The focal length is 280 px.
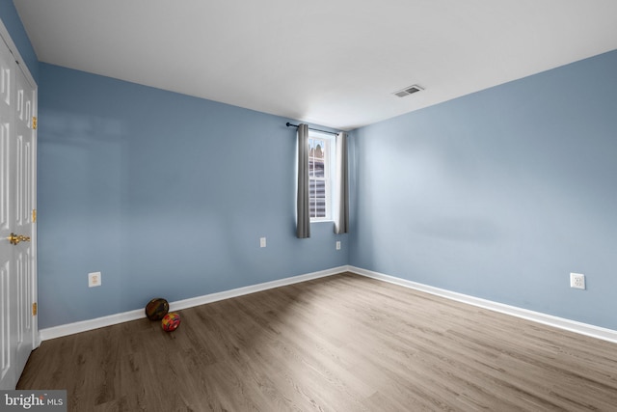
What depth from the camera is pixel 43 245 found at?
96.6 inches

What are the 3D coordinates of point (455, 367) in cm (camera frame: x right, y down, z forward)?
(107, 117, 201)

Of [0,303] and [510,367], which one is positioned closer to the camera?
[0,303]

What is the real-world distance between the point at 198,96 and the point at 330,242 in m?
2.88

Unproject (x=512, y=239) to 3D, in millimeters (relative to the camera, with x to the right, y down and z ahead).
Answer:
(2188, 362, 2965)

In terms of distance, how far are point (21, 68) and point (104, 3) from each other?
80 cm

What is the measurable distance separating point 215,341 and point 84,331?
131cm

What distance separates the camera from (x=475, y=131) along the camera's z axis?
3.22m

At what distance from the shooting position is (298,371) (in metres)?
1.97

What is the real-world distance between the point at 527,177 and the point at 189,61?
3.51m

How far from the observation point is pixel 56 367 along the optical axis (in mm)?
2027

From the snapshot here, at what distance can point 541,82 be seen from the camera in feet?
8.98

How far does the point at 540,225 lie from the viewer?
2.78 m

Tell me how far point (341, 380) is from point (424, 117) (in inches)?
130

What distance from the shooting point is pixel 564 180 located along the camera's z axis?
2627 millimetres

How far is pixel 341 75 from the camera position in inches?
110

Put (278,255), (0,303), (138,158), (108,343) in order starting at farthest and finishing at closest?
1. (278,255)
2. (138,158)
3. (108,343)
4. (0,303)

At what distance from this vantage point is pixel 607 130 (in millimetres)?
2402

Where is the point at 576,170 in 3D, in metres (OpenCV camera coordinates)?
(2.48, -0.33, 2.56)

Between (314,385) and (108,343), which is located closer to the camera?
(314,385)

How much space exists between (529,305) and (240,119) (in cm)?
393

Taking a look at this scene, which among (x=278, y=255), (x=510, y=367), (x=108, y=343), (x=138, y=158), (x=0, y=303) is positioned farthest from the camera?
(x=278, y=255)
